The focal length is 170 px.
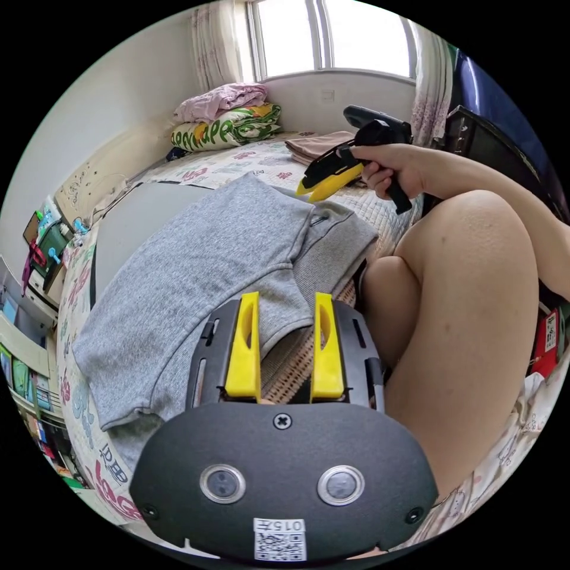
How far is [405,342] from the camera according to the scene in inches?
8.90

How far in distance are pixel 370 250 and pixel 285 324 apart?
8.66 inches

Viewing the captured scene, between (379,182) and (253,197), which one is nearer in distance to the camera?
(379,182)

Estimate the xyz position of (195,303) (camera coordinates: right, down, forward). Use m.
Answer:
(-0.121, 0.016, 0.199)

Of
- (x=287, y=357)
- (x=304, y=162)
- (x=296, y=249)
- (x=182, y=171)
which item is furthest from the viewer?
(x=182, y=171)

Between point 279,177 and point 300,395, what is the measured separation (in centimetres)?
59.2

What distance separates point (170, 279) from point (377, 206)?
1.629 ft

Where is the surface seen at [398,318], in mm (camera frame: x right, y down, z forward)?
(177, 44, 231)

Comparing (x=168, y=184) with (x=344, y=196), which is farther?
(x=168, y=184)

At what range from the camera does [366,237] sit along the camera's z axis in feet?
0.93

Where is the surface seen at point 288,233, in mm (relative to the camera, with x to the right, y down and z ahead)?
(1, -99, 279)

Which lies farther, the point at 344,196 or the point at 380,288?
the point at 344,196

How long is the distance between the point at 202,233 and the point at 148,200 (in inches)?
24.15

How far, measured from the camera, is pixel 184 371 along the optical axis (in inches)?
6.04

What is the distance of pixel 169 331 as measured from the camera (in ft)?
0.59

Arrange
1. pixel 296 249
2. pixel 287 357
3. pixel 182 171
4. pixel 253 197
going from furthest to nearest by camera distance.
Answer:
1. pixel 182 171
2. pixel 253 197
3. pixel 296 249
4. pixel 287 357

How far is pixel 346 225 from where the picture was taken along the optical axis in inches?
11.52

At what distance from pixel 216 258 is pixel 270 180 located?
39.3 cm

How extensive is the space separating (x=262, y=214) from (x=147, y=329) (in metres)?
0.28

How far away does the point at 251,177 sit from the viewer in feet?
1.42

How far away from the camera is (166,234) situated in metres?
0.31

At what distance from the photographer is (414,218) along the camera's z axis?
0.44 meters

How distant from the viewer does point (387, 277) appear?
25.0 centimetres
